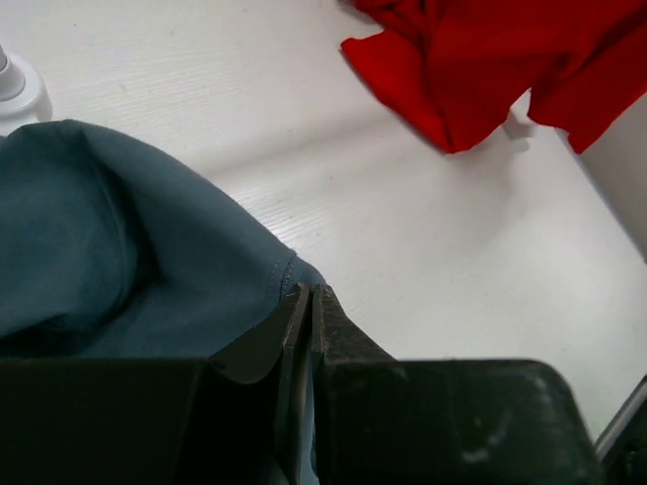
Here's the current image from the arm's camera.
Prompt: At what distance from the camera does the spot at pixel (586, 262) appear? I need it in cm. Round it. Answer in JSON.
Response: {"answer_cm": 48}

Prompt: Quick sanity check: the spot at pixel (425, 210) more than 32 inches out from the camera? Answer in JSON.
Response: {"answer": false}

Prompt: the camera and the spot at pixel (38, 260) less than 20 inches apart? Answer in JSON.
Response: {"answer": true}

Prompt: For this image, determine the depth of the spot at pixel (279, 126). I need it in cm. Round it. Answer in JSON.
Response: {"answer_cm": 37}

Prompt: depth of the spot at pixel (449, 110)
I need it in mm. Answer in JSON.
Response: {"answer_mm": 441}

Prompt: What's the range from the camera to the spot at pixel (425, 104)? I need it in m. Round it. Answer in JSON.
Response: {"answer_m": 0.45}

